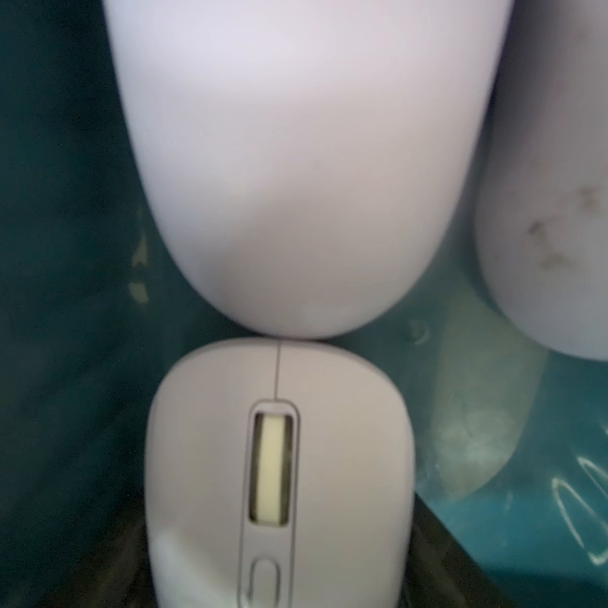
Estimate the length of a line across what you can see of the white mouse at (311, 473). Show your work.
Actual span ≈ 5.5 cm
Edge pixels: (145, 473), (413, 473)
Span in the image = 413 − 145 = 268 px
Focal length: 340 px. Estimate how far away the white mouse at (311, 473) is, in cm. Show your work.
Depth = focal length × actual span / span in the image = 340 × 5.5 / 268 = 7.0 cm
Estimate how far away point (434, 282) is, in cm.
7.8
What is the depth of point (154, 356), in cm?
8.9
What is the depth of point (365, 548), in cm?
6.4
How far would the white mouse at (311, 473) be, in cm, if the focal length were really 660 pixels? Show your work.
Depth = focal length × actual span / span in the image = 660 × 5.5 / 268 = 13.5 cm
